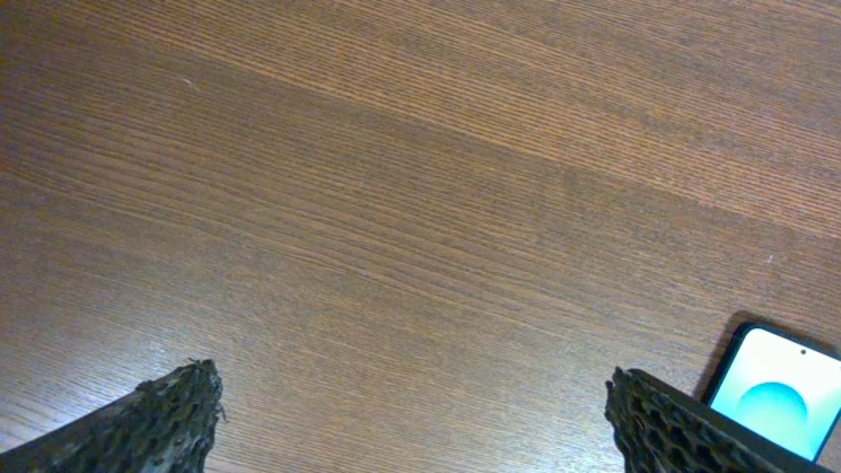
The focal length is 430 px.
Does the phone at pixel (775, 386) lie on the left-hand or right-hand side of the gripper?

Should be right.

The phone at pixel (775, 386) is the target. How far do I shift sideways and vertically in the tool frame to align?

It's 222 mm right and 128 mm down in the gripper's frame.

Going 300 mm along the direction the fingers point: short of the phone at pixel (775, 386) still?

no

